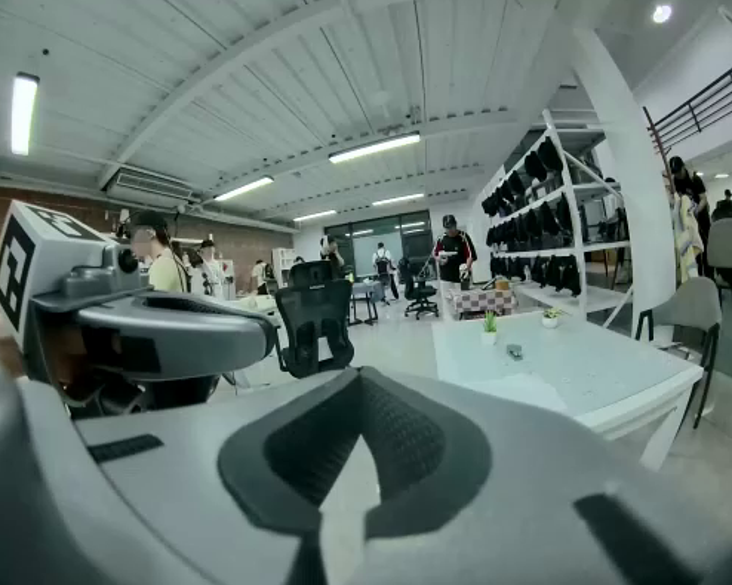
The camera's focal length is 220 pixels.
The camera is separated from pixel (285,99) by 67.1in.
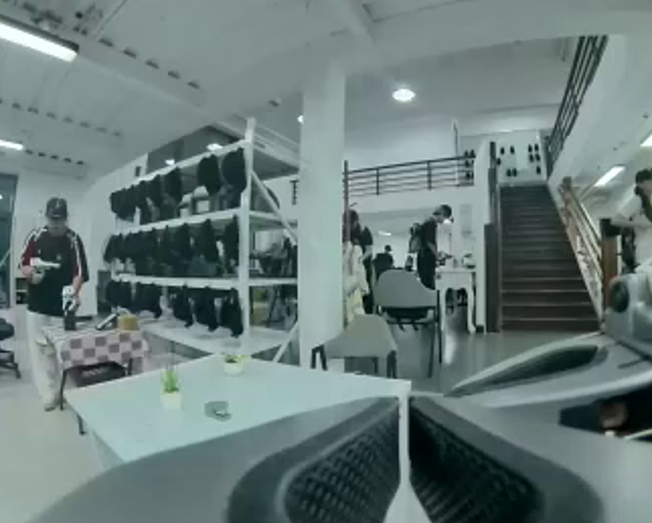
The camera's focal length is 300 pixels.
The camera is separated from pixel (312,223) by 83.1in.
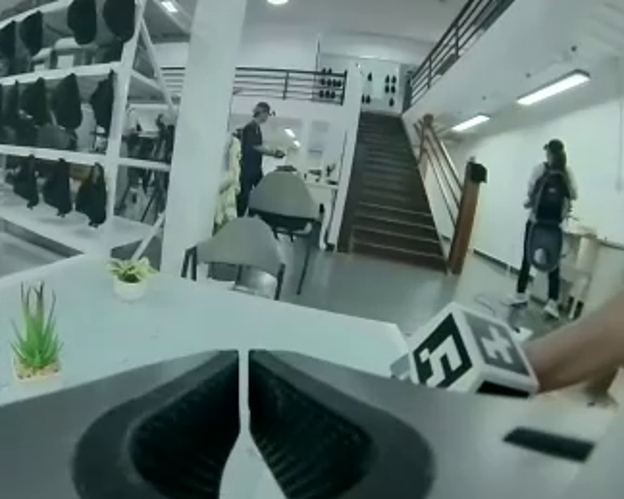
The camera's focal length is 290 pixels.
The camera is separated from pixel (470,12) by 124.4in.
